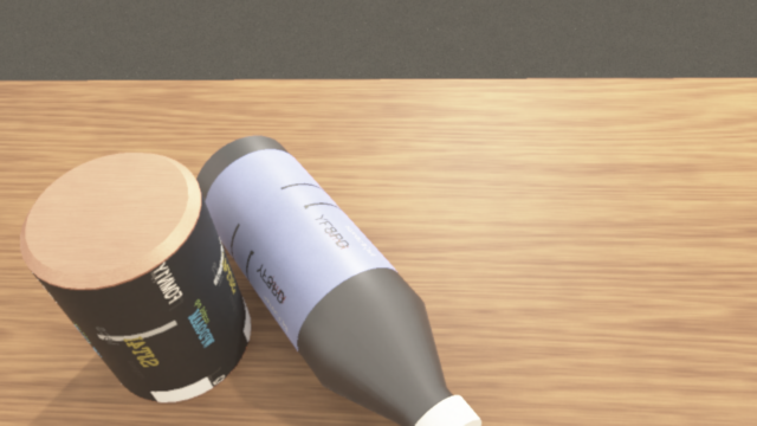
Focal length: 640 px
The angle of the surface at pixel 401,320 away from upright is 57°.
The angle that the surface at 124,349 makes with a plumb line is 0°.
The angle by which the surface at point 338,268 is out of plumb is 88°.
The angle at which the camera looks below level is 49°.
